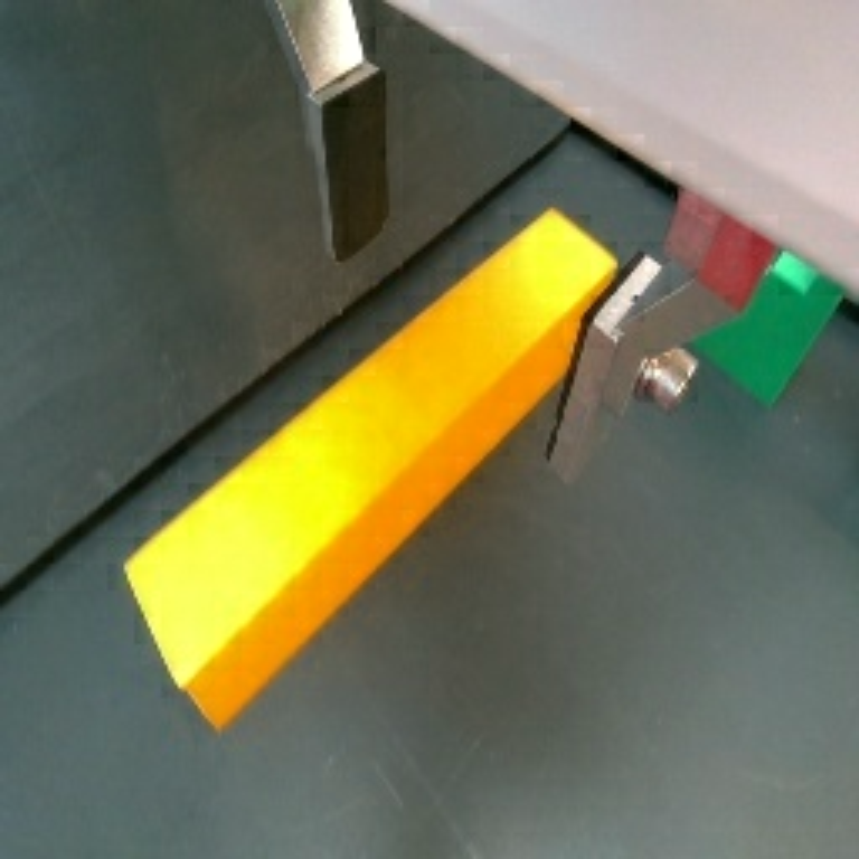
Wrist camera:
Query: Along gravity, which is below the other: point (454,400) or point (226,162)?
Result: point (454,400)
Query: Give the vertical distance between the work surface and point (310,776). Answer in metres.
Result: 0.000
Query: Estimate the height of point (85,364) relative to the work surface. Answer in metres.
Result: 0.036
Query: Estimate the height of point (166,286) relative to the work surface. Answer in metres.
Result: 0.040
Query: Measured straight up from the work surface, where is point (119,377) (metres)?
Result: 0.029
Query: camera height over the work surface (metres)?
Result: 0.180
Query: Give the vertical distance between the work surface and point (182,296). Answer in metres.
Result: 0.036
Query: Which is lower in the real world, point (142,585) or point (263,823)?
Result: point (263,823)
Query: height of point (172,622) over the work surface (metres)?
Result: 0.036
